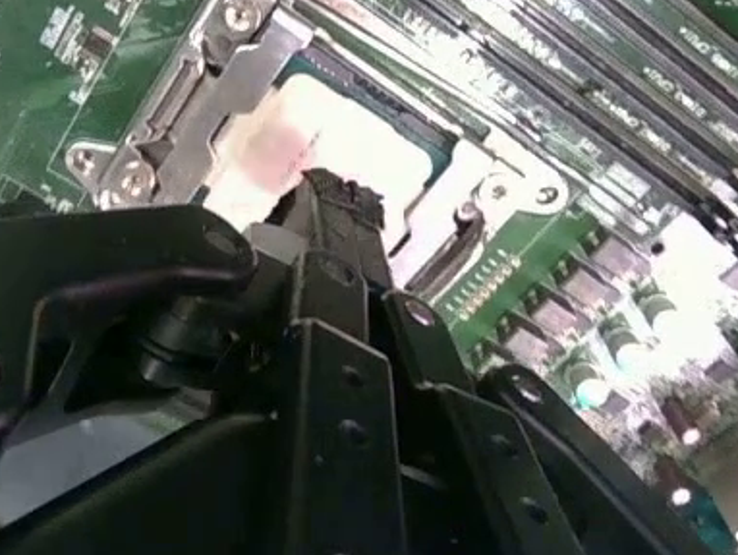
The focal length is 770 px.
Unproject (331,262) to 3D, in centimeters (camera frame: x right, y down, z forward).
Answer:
(-0.6, -0.3, 12.4)

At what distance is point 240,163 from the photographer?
0.557 ft

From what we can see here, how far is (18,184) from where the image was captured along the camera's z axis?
0.178 meters

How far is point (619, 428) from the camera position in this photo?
0.733ft

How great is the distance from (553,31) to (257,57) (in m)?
0.062

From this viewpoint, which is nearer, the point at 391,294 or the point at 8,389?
the point at 8,389

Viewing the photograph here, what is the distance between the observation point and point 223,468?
0.255 ft

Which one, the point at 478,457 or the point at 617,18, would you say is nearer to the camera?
the point at 478,457

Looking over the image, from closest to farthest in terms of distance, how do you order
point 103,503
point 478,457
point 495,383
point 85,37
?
point 103,503, point 478,457, point 495,383, point 85,37

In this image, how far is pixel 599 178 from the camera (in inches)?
7.25

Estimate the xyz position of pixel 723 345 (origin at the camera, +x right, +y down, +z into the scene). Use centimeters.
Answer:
(9.1, 1.7, 21.0)

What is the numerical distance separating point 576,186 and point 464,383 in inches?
3.39

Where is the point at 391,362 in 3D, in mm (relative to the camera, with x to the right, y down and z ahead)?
(3, 13, 115)

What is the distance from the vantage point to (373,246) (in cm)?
14.2

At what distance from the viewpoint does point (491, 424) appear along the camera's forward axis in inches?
3.94

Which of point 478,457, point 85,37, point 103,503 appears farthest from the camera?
point 85,37

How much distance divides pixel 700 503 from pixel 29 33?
0.220 metres

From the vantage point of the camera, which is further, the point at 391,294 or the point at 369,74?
the point at 369,74

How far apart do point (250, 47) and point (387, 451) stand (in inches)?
4.05

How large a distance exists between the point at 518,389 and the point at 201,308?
0.050 m

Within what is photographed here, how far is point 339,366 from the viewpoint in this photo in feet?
0.304

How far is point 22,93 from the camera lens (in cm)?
16.6
